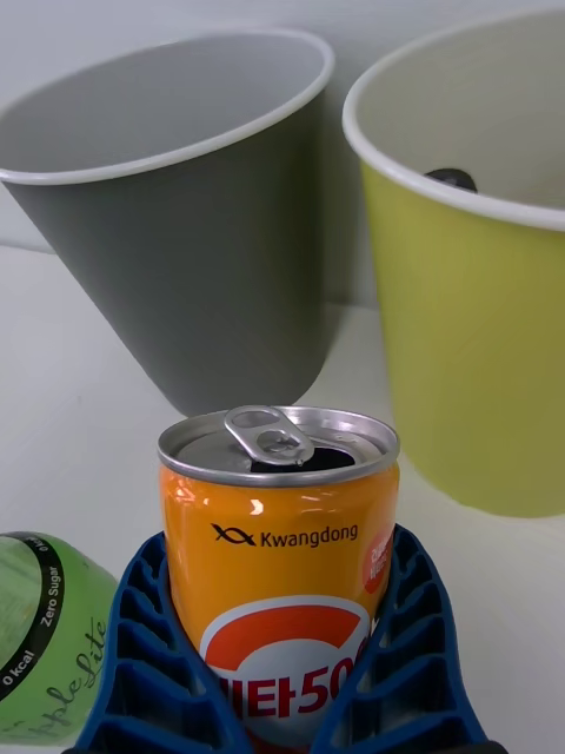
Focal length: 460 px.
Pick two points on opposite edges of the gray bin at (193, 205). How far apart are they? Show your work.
Actual size ≈ 26.0 cm
Edge pixels: (166, 45), (166, 395)
Apparent size = 395 − 45 = 350 px
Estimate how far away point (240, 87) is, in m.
0.333
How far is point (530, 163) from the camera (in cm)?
28.2
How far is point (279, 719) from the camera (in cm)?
8.2
